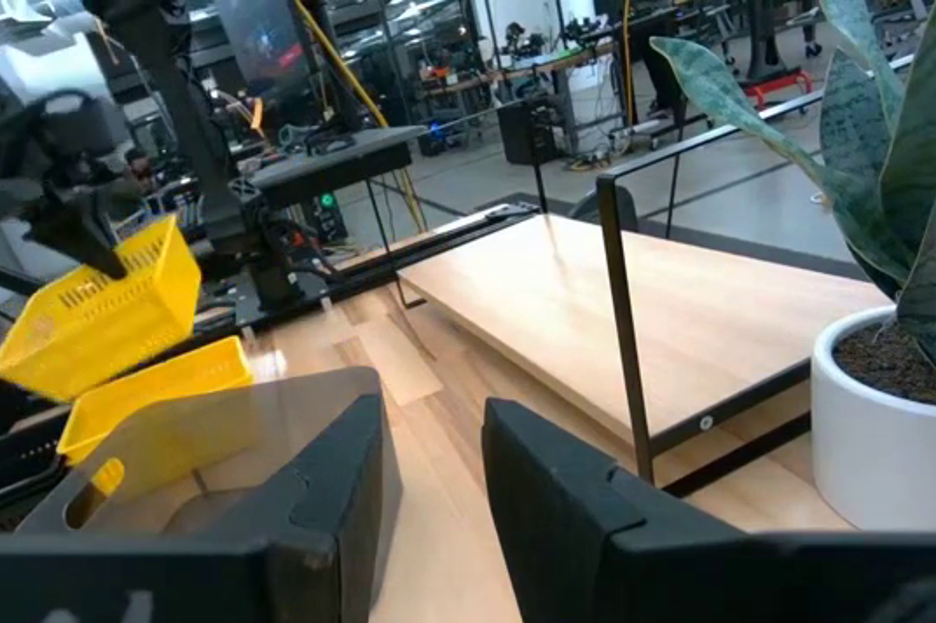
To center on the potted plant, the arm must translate right.
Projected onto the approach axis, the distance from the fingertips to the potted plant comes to 5 inches.
